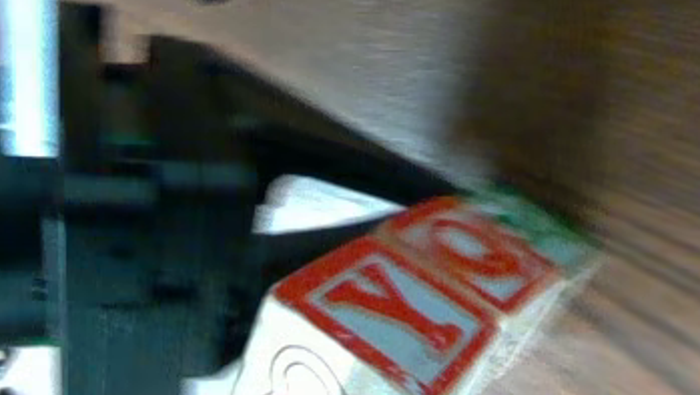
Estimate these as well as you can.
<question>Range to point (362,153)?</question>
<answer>14.9 centimetres</answer>
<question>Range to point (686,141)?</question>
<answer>14.2 centimetres</answer>
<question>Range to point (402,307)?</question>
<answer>10.7 centimetres</answer>
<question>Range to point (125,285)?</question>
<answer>9.6 centimetres</answer>
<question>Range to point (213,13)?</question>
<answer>26.3 centimetres</answer>
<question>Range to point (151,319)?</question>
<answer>10.1 centimetres</answer>
